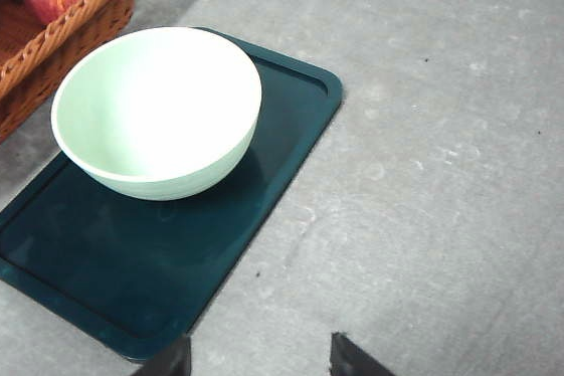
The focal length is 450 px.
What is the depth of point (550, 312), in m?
0.277
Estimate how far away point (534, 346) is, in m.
0.268
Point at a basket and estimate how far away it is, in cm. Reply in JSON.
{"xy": [21, 67], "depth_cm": 31.8}
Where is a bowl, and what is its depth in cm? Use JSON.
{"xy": [155, 113], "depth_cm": 34.2}
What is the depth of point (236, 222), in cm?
31.4
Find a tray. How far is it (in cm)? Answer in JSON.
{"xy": [131, 268], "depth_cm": 30.1}
